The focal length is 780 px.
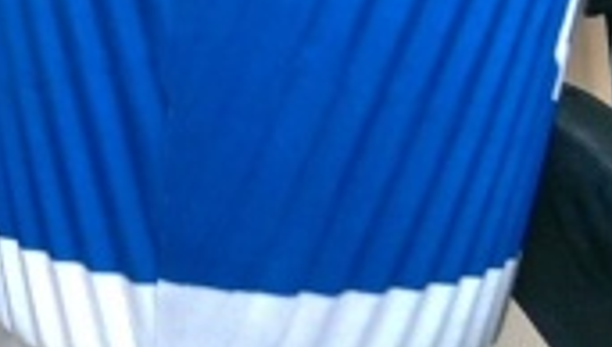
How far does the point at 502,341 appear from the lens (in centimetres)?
22.1

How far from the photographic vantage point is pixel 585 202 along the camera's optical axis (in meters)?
0.084

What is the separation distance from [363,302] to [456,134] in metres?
0.016

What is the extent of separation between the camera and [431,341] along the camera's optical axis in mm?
73

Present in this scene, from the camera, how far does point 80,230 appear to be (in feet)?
0.205

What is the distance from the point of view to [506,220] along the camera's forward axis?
75mm

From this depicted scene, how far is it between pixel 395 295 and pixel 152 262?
0.067ft

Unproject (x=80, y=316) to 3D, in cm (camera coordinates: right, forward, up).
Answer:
(-1.9, 6.6, -1.2)

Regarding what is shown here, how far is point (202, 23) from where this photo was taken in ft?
0.178

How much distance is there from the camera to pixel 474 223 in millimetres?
70

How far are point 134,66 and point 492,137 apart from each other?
0.030 m

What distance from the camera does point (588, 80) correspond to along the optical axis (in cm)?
28.3

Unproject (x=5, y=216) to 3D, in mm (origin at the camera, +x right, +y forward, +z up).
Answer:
(-26, 66, -4)

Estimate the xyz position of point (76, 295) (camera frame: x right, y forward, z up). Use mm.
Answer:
(-19, 65, -10)

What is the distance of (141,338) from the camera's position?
65 mm

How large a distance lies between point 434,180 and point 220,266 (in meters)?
0.019

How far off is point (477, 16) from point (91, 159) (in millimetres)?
31
